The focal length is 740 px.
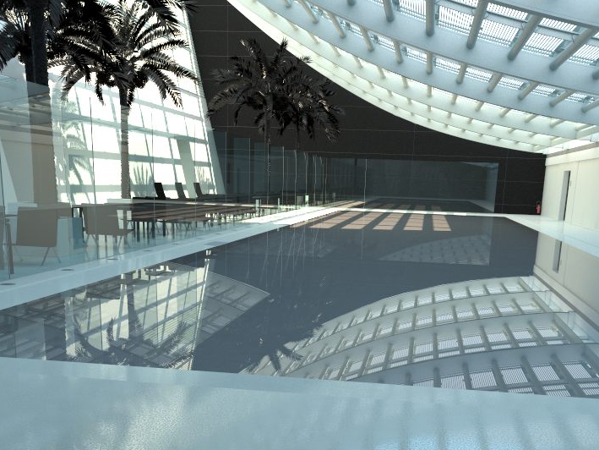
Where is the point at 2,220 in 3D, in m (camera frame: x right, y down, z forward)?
(-3.98, -0.04, 10.25)

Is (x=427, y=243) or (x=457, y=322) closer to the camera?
(x=457, y=322)

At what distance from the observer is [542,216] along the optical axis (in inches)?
1595

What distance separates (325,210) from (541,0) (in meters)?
27.5

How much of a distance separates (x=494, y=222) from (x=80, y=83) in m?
17.7

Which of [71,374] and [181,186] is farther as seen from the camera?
[181,186]

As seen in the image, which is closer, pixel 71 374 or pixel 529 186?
pixel 71 374

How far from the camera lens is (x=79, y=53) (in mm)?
19119

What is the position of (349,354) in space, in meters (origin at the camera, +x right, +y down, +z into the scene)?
(0.45, 1.15, 6.57)

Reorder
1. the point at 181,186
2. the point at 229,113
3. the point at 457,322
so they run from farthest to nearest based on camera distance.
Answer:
the point at 229,113 → the point at 181,186 → the point at 457,322

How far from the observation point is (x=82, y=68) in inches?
863

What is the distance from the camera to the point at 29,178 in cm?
1096

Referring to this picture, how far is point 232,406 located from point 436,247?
564 inches

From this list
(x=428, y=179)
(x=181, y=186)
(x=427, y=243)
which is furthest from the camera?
(x=428, y=179)

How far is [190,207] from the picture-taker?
18294 mm

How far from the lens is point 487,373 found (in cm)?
603

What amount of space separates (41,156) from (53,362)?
6.00m

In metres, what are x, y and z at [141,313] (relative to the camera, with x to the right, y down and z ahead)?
(-1.78, 0.98, 8.33)

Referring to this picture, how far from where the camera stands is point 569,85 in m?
17.5

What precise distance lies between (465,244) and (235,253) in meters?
7.08

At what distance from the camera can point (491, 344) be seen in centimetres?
718

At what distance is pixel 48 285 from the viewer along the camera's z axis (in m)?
10.1

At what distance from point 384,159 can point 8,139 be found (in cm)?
3364
